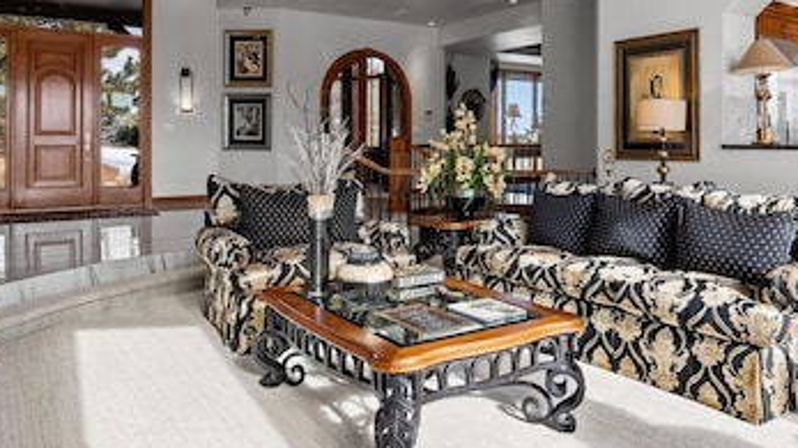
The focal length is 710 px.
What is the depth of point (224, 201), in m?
4.422
